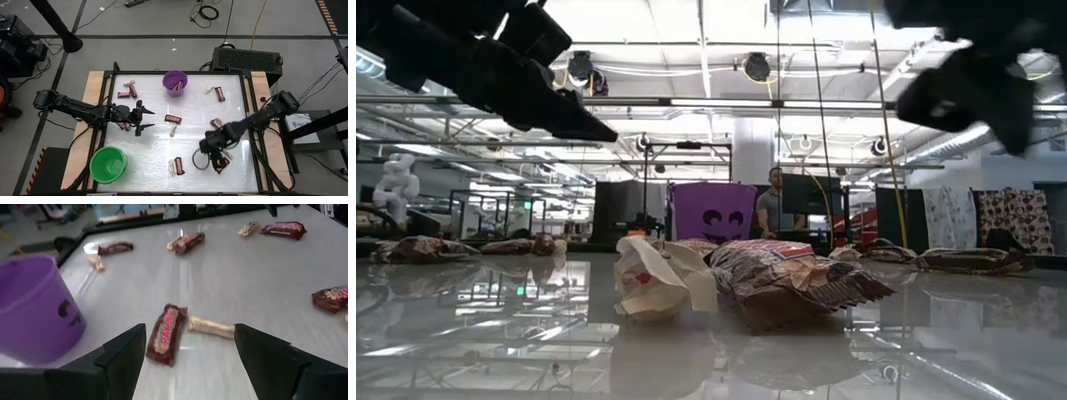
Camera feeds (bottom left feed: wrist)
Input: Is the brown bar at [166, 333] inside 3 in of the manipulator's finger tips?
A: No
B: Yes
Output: A
